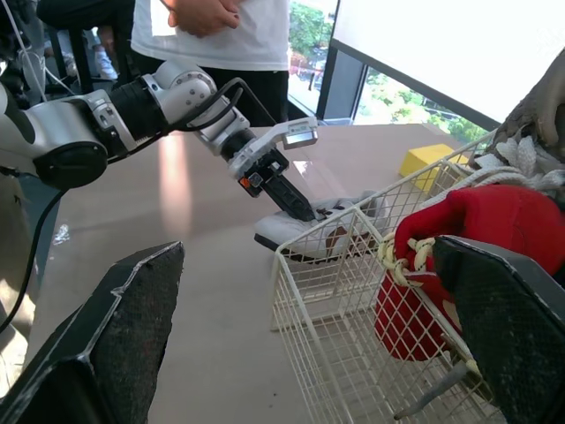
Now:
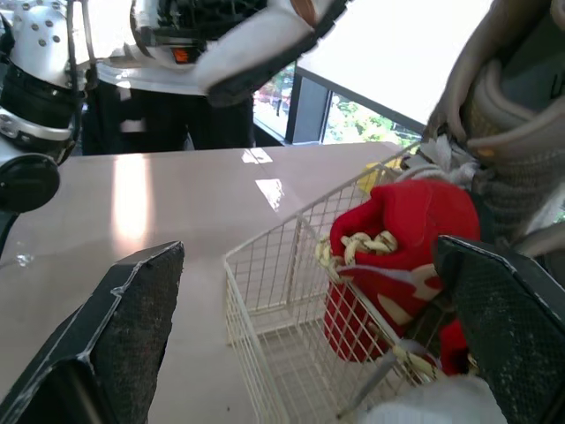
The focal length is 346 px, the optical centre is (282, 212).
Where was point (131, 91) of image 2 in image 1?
hidden
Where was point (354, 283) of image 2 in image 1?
[421, 288]
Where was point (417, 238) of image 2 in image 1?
hidden
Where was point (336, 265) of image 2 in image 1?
[402, 268]
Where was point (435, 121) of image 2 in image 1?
[519, 120]
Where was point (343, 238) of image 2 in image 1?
[411, 241]
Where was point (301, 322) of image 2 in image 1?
[348, 313]
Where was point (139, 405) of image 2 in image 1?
on the gripper
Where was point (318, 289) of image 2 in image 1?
[364, 280]
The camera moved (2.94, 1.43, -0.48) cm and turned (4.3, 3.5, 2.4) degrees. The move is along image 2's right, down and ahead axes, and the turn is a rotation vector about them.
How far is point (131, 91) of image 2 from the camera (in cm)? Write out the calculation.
Match in image 1: hidden, so can't triangulate
Estimated depth: about 75.1 cm
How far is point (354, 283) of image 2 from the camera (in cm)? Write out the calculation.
Match in image 1: (421, 288)
Lens distortion: small
Corrected for the turn = (421, 288) rotated by (-4.3, -3.5, -2.4) degrees = (403, 308)
Shift in x = 403 - 354 = 49 px
Pixels from centre = 403 - 282 = 121 px
Depth = (focal length * move right - pixels from centre * move ahead) / shift = (346 * 2.94 - 121 * (-0.48)) / 49 = (1017.24 - (-58.08)) / 49 = 1075.32 / 49 = 21.9 cm
